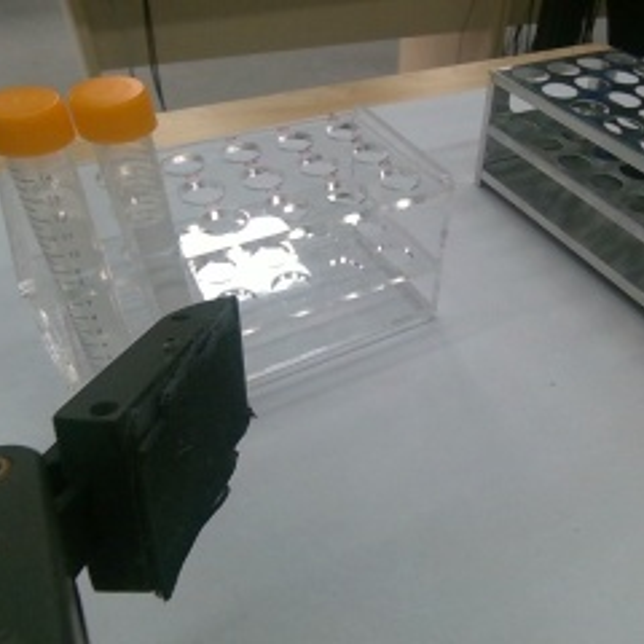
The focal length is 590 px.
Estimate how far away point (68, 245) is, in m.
0.172
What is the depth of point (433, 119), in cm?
44.4
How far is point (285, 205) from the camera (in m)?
0.217
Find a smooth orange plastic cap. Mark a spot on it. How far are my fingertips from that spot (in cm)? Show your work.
Where the fingertips would meet: pixel (457, 360), depth ≈ 11.4 cm
Smooth orange plastic cap: pixel (108, 100), depth ≈ 15.4 cm
Ahead = object depth - fingertip depth = 15.4 - 11.4 = 4.0 cm
Right of the fingertips ≈ -8.9 cm
Down from the fingertips ≈ -6.6 cm
Distance = sqrt(ahead^2 + right^2 + down^2) = sqrt(4.0^2 + (-8.9)^2 + (-6.6)^2) = 11.8 cm
